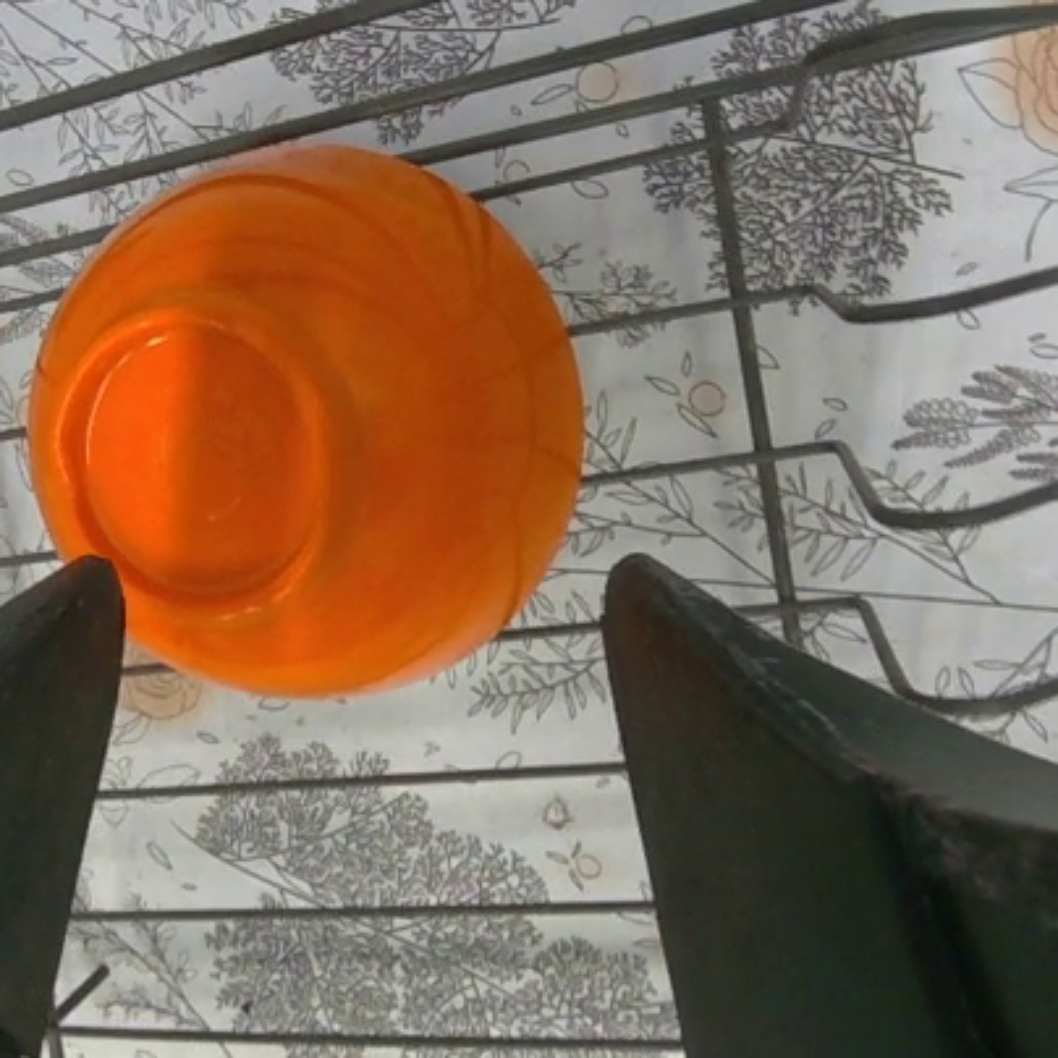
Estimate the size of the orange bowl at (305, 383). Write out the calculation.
Actual size: about 10.2 cm
Edges: (30, 421), (580, 421)
Size in the image = 580 - 30 = 550 px
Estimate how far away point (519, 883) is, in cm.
26.7
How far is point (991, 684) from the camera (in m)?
0.23
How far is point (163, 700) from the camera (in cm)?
29.4
